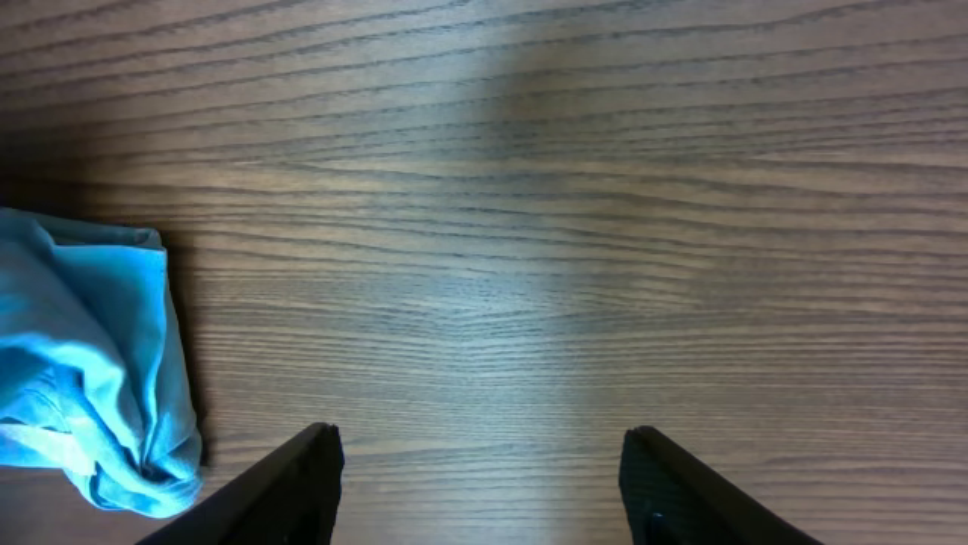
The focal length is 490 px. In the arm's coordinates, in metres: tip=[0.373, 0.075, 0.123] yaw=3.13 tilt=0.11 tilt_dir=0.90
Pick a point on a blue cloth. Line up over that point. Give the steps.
Blue cloth: at (96, 401)
Where the gripper would land: (501, 203)
Gap right in the image ~ -0.180 m
Gap up in the image ~ -0.083 m
Image right, in the arm's axes = (cos(yaw), sin(yaw)) = (cos(3.13), sin(3.13)) = (-1.000, 0.012)
Image up, in the arm's axes = (-sin(yaw), cos(yaw)) = (-0.012, -1.000)
Move = gap right * image right + gap up * image up = -0.180 * (-1.000, 0.012) + (-0.083) * (-0.012, -1.000) = (0.181, 0.081) m
Goal = tip + move = (0.373, 0.075) + (0.181, 0.081) = (0.554, 0.156) m
Length of the move = sqrt(0.181**2 + 0.081**2) = 0.198 m
Lined up before moving (within 0.02 m)? 0.198 >= 0.02, so no
